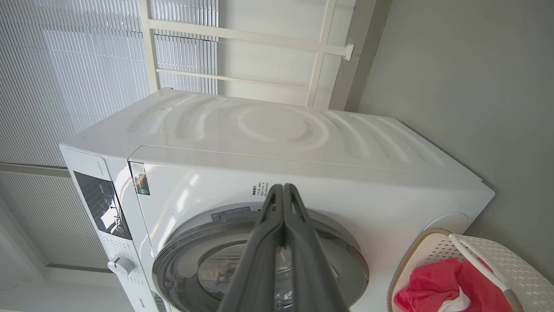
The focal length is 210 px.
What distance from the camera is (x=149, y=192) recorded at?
0.384 m

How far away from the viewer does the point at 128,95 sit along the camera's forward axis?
1178 mm

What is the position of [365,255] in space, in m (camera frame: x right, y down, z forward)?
(0.204, 0.225, 0.471)

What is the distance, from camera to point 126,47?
3.470 feet

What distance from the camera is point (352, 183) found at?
0.374 meters

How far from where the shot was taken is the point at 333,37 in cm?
108.8

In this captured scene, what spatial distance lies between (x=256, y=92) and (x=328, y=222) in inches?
37.22

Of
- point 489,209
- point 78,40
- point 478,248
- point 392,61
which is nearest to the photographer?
point 478,248

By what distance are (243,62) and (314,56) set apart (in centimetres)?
37.3

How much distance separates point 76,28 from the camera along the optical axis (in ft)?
3.307

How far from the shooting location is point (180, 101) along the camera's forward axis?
61.7 cm

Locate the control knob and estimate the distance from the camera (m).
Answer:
(120, 264), 0.476 m

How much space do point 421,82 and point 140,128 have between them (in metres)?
0.805

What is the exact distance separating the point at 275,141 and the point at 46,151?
174.5 cm

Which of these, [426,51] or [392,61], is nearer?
[426,51]

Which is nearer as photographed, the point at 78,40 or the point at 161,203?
the point at 161,203

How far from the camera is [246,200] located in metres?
0.390

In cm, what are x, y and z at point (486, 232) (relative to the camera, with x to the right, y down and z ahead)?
(44.6, 16.3, 42.1)
